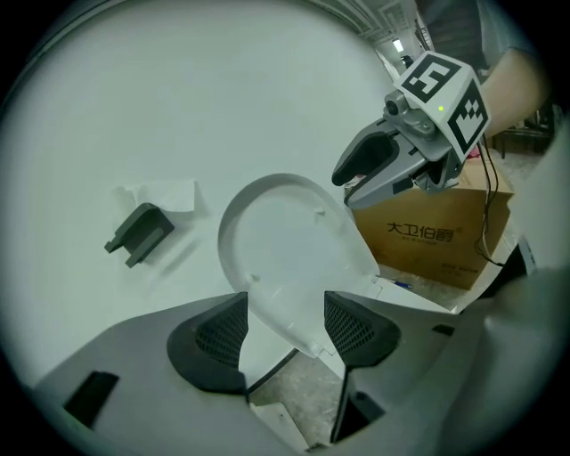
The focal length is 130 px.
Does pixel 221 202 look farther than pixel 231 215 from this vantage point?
Yes

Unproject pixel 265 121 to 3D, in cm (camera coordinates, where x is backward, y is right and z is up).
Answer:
(-44.1, -7.7, 40.8)

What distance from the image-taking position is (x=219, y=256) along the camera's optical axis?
0.251 m

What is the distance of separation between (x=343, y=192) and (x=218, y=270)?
0.734 m

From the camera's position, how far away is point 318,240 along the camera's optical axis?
38.5 cm

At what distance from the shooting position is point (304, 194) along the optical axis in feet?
1.184

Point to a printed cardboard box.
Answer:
(436, 236)

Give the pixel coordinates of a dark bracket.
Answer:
[138,234]

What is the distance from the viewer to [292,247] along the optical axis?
35.7 centimetres

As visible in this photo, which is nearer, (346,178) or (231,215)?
(346,178)

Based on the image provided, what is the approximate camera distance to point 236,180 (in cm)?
42.5

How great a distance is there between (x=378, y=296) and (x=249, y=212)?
525 mm

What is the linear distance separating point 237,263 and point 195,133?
0.419 metres

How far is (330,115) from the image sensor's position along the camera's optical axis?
0.612m

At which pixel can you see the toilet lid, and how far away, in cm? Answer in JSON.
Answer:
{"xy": [284, 244], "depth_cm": 34.7}

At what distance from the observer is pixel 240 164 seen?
0.422 m

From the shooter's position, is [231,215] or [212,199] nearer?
[231,215]

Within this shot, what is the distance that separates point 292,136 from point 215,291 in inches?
26.88

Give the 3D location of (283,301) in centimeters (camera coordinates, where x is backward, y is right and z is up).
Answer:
(-34.5, -0.6, -20.6)

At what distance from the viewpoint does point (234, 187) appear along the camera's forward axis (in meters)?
0.425
